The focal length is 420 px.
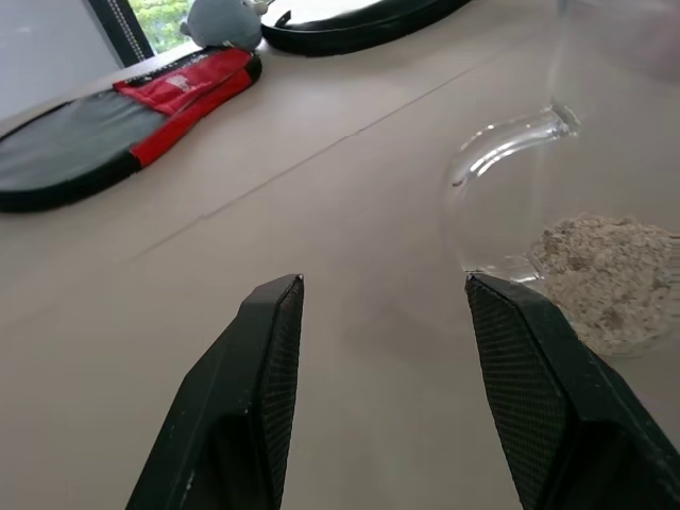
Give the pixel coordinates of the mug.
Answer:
[510, 181]

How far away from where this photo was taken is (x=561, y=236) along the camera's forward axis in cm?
14.5

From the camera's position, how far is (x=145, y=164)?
1.073 ft

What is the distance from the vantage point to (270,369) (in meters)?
0.065

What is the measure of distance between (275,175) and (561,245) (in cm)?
19.1

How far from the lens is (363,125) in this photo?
12.02 inches

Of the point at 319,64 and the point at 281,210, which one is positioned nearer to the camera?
the point at 281,210

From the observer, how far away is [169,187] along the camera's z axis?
0.985 ft

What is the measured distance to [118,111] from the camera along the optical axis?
366 millimetres

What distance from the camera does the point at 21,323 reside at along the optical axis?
8.65 inches

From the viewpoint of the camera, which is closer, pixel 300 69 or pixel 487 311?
pixel 487 311

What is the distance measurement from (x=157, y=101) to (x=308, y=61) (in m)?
0.152

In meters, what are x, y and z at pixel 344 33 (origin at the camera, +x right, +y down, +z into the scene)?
(-0.004, -0.212, 0.403)

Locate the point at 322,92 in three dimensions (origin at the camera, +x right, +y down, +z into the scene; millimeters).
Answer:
(-22, -137, 360)

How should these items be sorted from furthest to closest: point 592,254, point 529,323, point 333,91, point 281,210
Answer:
point 333,91 > point 281,210 > point 592,254 > point 529,323

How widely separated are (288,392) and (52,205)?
12.35 inches

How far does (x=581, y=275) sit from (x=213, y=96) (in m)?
0.350

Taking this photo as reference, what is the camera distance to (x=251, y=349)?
6.7 centimetres
